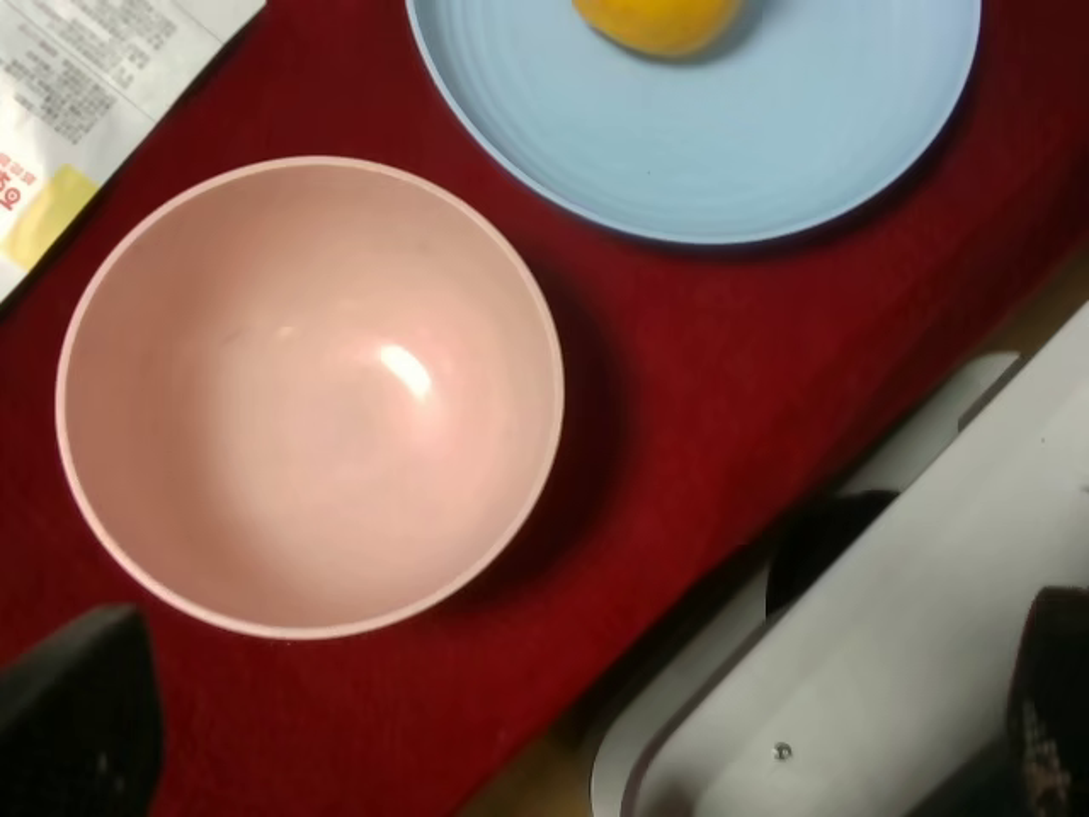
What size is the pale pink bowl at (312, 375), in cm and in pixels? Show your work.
Physical size ≈ 14.7 cm
Edge pixels: (57, 398), (562, 398)
Apparent size = 562 - 57 = 505 px
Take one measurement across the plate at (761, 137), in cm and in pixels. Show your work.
Physical size ≈ 17.7 cm
Edge pixels: (463, 122), (943, 122)
Apparent size = 943 - 463 = 480 px
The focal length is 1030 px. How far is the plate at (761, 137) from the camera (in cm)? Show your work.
Depth = focal length × physical size / apparent size = 1030 × 17.7 / 480 = 38.0 cm
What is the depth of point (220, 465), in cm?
35.6
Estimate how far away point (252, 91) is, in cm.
40.2
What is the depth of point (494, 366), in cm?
35.9
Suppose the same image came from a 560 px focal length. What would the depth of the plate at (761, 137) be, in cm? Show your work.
Depth = focal length × physical size / apparent size = 560 × 17.7 / 480 = 20.6 cm
